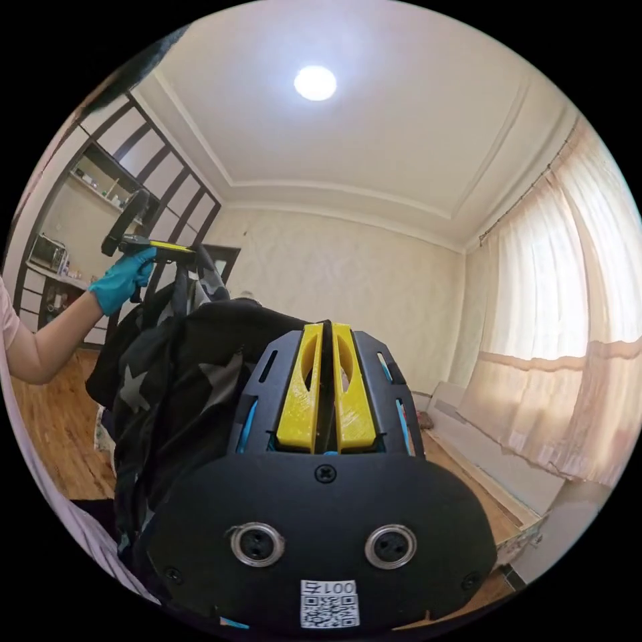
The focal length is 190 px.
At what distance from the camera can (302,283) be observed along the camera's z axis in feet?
8.157

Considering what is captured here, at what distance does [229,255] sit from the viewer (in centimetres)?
275.3

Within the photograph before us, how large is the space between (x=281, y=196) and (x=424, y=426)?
3680 millimetres

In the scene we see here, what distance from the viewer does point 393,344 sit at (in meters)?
2.231

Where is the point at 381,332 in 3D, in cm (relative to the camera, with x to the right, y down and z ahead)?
(74.1, 6.9, 227.3)

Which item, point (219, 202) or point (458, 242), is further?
point (219, 202)

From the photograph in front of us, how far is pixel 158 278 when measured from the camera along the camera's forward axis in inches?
85.44

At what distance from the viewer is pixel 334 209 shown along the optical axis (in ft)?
8.306

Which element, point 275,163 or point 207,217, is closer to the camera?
point 275,163

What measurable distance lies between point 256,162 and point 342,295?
2.256 m

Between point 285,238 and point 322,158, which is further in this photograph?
point 285,238

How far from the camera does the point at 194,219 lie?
99.71 inches

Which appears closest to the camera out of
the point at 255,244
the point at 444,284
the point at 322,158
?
the point at 322,158

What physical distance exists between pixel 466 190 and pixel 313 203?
212.4cm

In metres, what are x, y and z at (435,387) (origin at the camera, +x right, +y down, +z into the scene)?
(1.466, 0.792, 2.107)

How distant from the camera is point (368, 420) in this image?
6.4 cm

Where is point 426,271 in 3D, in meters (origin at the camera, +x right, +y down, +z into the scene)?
(1.430, -0.752, 2.268)

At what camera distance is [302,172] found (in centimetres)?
201.8

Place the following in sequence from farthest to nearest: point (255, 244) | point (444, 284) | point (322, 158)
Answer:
point (255, 244) > point (444, 284) > point (322, 158)

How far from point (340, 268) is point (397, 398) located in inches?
98.39

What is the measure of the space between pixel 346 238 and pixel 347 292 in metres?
0.804

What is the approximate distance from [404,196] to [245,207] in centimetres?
260.7

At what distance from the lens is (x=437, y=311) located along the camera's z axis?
219.6cm
